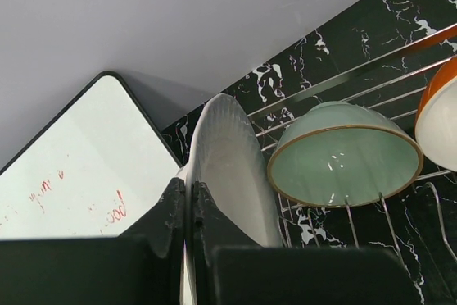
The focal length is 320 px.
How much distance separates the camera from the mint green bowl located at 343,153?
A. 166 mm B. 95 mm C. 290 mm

C

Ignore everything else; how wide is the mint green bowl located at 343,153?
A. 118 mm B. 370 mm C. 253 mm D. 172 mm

A

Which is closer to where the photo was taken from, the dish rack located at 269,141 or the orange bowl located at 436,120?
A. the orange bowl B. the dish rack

A

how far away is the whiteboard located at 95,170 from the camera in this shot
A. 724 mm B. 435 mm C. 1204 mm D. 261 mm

B

